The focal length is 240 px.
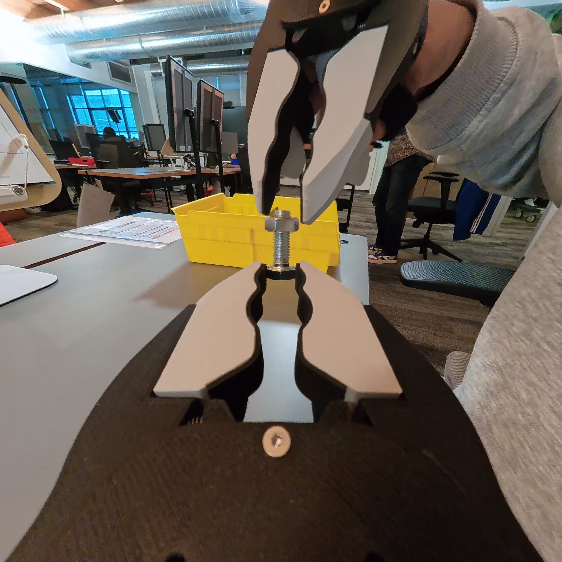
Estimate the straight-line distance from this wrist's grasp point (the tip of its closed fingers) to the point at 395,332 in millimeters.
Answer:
80

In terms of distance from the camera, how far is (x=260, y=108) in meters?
0.14

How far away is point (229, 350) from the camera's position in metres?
0.07

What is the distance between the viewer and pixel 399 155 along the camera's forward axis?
68.56 inches

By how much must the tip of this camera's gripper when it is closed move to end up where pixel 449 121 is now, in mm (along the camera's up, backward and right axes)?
(128, -59, 147)

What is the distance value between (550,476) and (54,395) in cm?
35.9

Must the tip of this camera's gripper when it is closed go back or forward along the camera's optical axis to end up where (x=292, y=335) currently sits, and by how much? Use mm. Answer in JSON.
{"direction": "forward", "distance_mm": 140}

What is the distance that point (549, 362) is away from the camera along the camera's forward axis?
0.521ft

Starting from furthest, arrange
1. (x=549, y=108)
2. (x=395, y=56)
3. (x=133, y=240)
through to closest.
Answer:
(x=133, y=240) > (x=549, y=108) > (x=395, y=56)

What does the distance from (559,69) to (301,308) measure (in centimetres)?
28.4

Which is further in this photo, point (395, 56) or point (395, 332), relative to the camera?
point (395, 56)

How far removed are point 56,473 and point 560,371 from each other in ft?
1.11

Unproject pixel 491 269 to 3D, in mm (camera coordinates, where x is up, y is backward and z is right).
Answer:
(18, -375, 335)

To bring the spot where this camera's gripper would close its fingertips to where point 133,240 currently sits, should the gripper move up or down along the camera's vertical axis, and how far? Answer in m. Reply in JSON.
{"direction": "up", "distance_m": 0.089}

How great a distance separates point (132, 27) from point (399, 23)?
643.9cm

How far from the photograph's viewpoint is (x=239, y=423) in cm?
5.3

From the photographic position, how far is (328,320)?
8.6cm

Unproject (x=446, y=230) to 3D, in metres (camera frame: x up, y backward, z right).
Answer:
(0.739, -3.433, 2.410)

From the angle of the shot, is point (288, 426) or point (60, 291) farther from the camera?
point (60, 291)

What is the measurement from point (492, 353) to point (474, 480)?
182 millimetres

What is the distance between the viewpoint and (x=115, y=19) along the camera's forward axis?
158.90 inches

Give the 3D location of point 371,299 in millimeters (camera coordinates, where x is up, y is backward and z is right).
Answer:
(-137, -1763, 679)

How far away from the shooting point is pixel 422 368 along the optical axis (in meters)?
0.07

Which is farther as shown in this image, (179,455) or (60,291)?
(60,291)

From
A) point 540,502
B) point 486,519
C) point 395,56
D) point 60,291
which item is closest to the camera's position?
point 486,519

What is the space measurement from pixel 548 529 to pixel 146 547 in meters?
0.20

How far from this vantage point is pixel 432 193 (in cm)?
332.9
